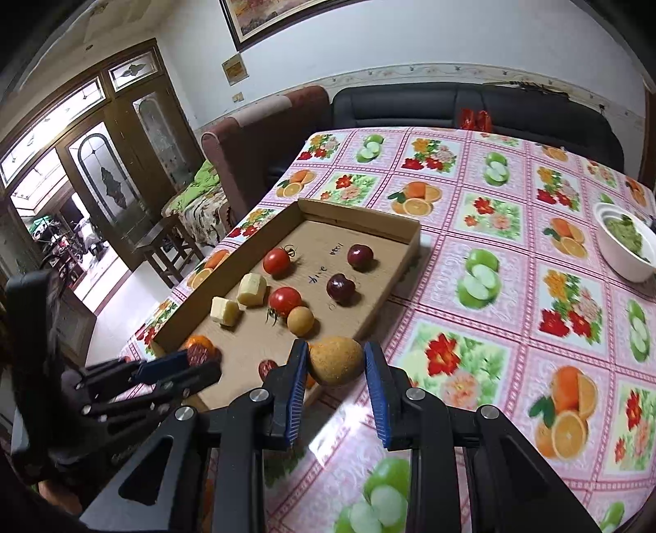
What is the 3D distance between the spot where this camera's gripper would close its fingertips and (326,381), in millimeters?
21

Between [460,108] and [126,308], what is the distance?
304.0 cm

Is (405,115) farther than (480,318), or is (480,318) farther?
(405,115)

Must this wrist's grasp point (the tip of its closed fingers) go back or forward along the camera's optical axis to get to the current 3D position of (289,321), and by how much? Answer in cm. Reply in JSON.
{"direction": "forward", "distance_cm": 11.1}

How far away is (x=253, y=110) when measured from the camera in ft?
3.74

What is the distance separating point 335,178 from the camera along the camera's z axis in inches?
17.70

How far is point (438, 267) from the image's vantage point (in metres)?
0.27

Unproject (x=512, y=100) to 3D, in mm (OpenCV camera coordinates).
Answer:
(924, -948, 799)

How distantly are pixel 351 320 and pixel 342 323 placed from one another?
0.40 inches

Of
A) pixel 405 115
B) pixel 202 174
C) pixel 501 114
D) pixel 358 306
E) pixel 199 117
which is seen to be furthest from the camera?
pixel 199 117

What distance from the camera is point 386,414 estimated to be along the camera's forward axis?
0.07 m

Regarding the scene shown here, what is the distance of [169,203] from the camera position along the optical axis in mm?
2123

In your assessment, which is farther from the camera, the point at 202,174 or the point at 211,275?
the point at 202,174

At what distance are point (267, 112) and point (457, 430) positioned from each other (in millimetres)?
1588

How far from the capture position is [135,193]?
209.3 centimetres

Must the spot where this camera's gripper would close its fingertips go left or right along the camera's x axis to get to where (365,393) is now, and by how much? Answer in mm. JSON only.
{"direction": "right", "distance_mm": 25}

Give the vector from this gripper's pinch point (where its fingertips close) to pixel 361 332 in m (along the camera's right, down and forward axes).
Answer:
(0.022, 0.007, 0.087)

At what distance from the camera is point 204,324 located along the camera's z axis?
0.961ft

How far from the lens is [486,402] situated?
16.3cm

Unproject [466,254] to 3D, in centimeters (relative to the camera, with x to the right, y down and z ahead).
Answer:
(15.7, -3.3, 27.0)

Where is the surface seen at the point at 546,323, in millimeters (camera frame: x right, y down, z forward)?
(214, 42, 185)

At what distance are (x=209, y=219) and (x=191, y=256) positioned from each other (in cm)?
39.6

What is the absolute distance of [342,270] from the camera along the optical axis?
0.30 m

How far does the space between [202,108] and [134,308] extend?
2.37m

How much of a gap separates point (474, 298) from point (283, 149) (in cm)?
148.7

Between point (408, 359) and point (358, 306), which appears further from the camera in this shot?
point (358, 306)

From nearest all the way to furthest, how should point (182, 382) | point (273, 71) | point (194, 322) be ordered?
point (182, 382) → point (194, 322) → point (273, 71)
